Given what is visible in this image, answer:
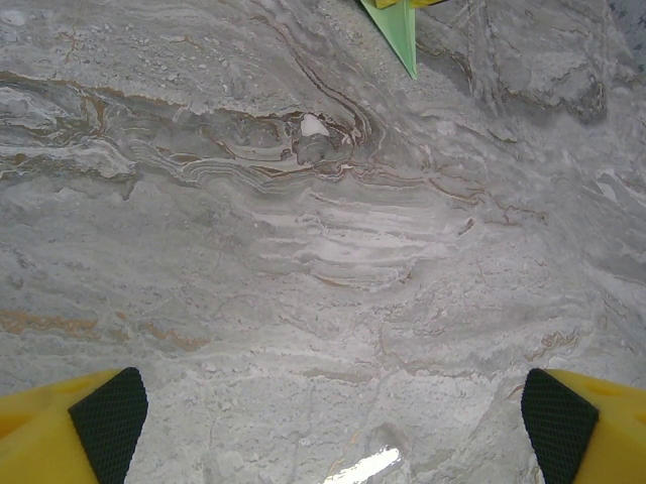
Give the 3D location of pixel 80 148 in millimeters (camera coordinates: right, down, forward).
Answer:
(-133, -51, 211)

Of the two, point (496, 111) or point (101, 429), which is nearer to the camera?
point (101, 429)

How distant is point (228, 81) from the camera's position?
0.865ft

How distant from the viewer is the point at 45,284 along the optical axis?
0.187 metres

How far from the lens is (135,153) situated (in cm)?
22.3

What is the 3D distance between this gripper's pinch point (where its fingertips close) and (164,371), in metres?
0.139

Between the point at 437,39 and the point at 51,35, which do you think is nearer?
the point at 51,35

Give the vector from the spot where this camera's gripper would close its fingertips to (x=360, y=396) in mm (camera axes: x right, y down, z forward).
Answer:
(19, 60, 149)

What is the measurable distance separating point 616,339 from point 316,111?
0.351 meters

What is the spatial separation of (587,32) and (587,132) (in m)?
0.185

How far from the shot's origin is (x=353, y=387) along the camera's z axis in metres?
0.242

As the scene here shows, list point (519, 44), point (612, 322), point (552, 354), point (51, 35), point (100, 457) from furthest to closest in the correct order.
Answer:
point (519, 44) > point (612, 322) > point (552, 354) > point (51, 35) > point (100, 457)

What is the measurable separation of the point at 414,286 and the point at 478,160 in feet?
0.485

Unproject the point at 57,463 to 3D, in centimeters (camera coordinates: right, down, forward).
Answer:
(-4.5, 3.7, 6.5)

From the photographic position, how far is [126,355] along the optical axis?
0.194 metres

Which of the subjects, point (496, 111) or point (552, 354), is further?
point (496, 111)

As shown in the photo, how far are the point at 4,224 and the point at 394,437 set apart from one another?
0.241 meters

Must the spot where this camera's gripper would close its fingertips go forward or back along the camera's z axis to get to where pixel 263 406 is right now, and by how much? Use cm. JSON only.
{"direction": "forward", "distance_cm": 12.3}

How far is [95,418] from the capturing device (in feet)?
0.246

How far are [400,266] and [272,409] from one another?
0.425ft

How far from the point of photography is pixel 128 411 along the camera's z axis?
0.086m

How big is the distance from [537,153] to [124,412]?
428 millimetres

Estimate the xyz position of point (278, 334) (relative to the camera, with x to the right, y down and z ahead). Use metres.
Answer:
(-0.029, 0.053, 0.231)

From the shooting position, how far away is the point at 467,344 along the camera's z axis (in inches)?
11.46

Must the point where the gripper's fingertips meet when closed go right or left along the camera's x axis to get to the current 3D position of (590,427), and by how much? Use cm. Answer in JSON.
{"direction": "right", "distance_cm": 4.5}

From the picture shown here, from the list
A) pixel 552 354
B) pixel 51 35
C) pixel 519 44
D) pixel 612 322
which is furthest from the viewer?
pixel 519 44

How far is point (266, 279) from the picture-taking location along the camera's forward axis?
237mm
